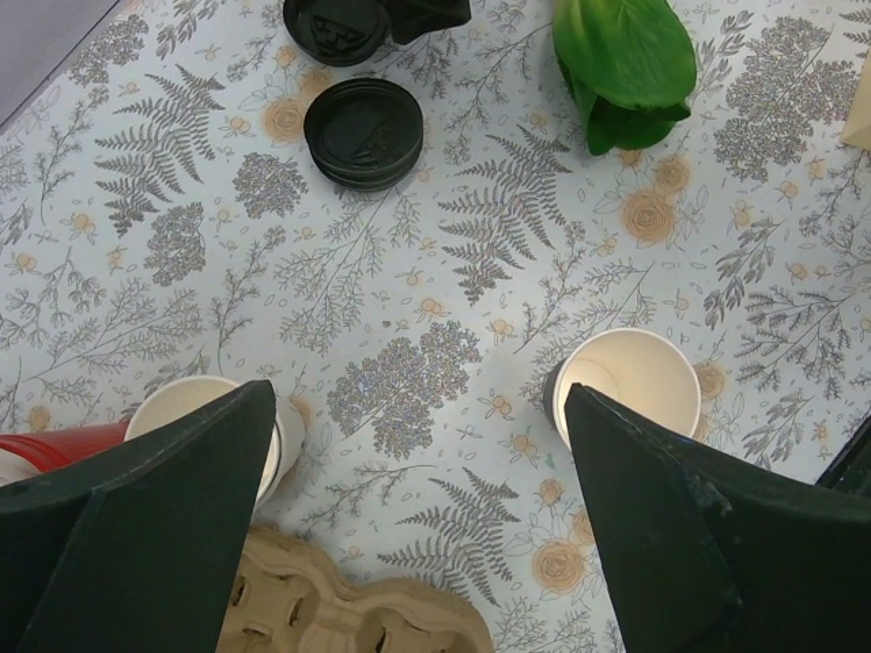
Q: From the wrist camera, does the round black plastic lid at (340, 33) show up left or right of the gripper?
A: left
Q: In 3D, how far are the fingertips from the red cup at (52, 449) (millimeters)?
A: about 262 mm
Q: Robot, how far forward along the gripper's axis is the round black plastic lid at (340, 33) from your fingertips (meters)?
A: about 0.401 m
